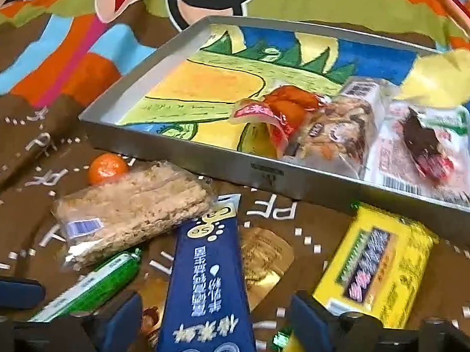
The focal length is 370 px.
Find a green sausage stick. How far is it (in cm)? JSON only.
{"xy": [92, 289], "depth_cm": 18.8}
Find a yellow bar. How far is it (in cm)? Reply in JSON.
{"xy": [379, 268], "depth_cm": 17.8}
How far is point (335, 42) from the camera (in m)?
0.390
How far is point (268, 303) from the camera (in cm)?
18.7
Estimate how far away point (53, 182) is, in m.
0.273
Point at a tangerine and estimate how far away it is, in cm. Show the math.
Location: (108, 168)
Edge pixels: (87, 175), (124, 159)
Size in the image = √((124 - 87)² + (175 - 159)²) = 40 px
Physical size ≈ 3.2 cm
Depth = focal length · physical size / size in the image = 370 · 3.2 / 40 = 29.6 cm
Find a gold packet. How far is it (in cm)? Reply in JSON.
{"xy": [263, 258], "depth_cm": 20.7}
